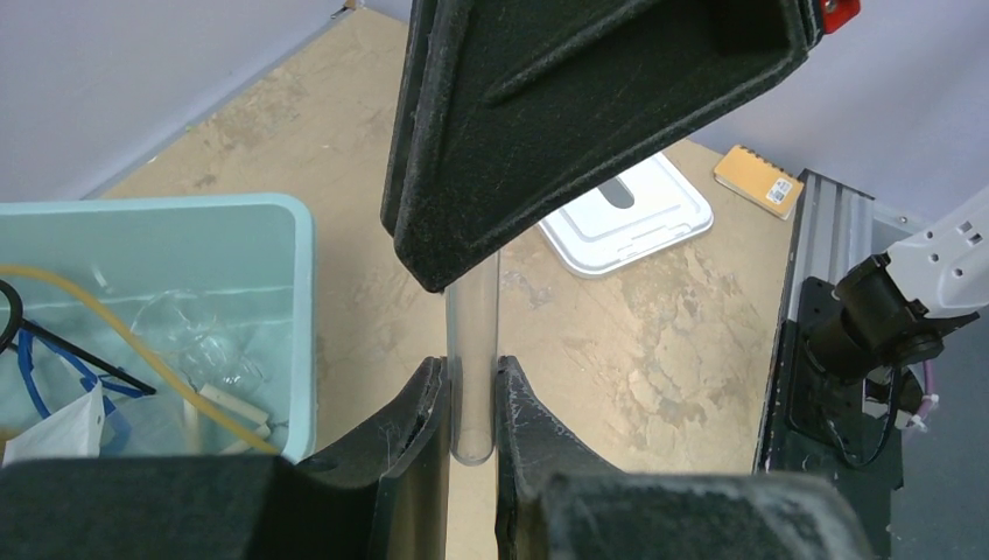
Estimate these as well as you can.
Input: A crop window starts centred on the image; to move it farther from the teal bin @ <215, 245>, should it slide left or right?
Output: right
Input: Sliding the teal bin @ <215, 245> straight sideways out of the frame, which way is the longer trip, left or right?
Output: right
